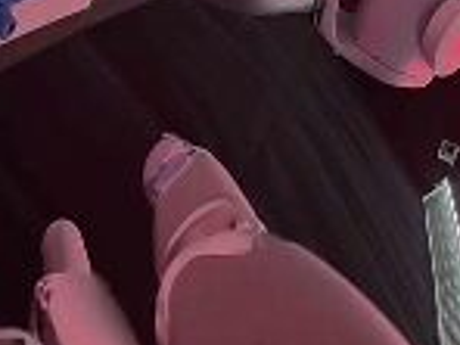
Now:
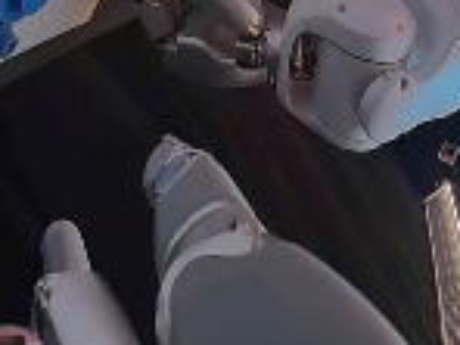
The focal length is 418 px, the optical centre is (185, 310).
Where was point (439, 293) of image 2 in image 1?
[437, 291]
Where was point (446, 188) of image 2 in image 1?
[445, 186]
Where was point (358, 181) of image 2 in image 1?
[359, 180]
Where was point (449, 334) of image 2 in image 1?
[446, 333]
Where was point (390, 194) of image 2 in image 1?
[389, 194]
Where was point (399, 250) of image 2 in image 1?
[397, 247]
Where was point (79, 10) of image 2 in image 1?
out of view
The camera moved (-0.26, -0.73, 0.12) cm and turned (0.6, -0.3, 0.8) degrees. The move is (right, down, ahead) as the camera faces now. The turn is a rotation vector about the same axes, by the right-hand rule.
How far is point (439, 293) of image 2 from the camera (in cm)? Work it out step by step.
Match in image 1: (437, 291)
Lens distortion: too large to triangulate
Estimated depth: about 199.5 cm
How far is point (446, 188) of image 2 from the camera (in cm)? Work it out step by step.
Match in image 1: (445, 186)
Lens distortion: too large to triangulate
Estimated depth: about 237.4 cm
